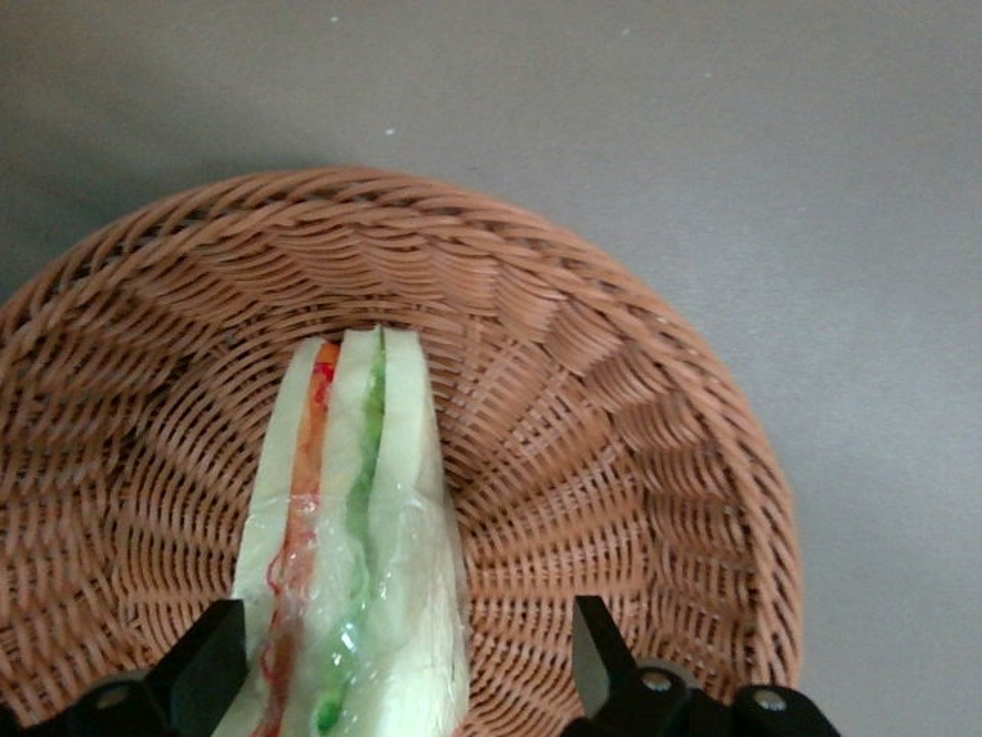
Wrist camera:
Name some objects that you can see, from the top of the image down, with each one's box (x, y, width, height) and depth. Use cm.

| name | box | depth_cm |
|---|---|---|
| brown wicker basket | [0, 169, 801, 566] | 22.3 |
| wrapped sandwich | [216, 329, 252, 408] | 14.9 |

